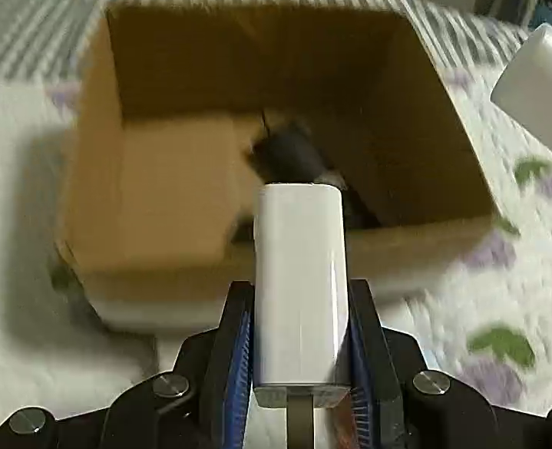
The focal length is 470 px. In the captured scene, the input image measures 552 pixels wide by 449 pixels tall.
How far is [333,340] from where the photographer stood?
102mm

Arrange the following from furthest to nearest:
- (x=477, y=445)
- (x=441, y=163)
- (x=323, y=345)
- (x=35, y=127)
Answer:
(x=35, y=127)
(x=441, y=163)
(x=323, y=345)
(x=477, y=445)

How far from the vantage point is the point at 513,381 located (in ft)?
0.879

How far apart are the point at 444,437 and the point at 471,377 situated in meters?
0.238

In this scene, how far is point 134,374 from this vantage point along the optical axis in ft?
0.832

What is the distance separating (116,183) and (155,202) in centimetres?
3.2

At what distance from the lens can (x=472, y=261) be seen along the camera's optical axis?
327 millimetres

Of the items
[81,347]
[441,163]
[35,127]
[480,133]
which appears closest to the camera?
[81,347]

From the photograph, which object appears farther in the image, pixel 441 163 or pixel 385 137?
pixel 385 137

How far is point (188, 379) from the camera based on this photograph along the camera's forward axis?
0.086 m

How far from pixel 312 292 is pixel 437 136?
8.73 inches

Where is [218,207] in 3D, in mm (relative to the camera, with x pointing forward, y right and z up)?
(330, -40, 12)

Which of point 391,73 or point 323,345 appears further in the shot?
point 391,73

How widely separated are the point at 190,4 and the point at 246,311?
0.784ft

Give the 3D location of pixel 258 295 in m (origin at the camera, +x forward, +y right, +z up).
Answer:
(0.109, -0.004, -0.016)

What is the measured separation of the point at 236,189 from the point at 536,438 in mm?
290

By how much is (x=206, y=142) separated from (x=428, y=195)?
16.9 centimetres

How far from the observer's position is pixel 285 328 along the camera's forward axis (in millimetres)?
103

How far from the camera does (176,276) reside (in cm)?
19.0

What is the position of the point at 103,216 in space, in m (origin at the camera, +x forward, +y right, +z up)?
(0.257, -0.098, 0.003)

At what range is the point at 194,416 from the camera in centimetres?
8.0

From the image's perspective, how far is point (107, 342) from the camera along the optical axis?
10.34 inches
